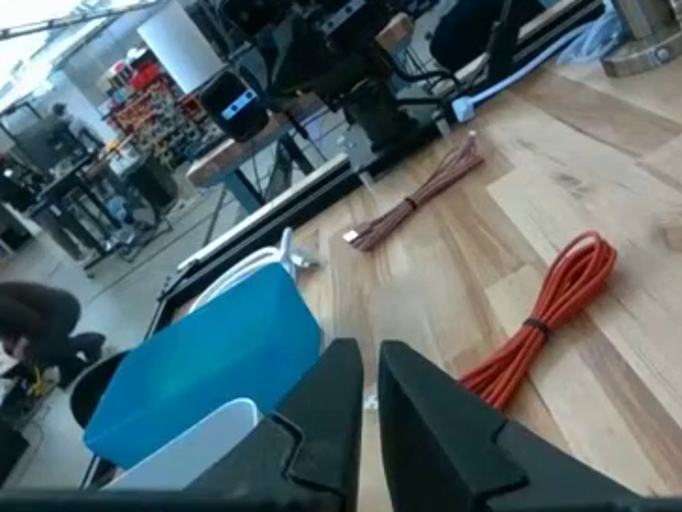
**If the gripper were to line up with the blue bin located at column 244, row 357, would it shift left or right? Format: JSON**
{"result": "left"}

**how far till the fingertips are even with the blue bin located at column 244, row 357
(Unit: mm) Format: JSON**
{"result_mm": 280}

